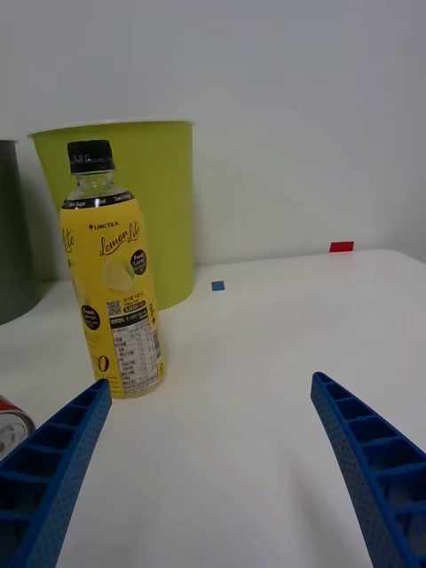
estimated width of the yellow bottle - 59 millimeters
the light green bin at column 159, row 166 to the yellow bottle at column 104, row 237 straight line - 188 millimeters
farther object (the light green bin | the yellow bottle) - the light green bin
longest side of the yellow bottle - 203 millimeters
